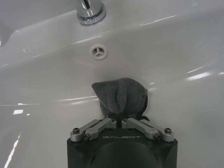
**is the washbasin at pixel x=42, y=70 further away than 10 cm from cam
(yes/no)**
Yes.

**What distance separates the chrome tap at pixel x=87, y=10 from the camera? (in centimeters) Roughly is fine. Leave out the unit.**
21

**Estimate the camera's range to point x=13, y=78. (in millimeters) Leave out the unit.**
242

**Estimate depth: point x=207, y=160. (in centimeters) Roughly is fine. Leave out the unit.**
19

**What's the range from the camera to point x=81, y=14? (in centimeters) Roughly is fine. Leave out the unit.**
22

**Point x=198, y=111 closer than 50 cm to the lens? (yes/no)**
Yes.

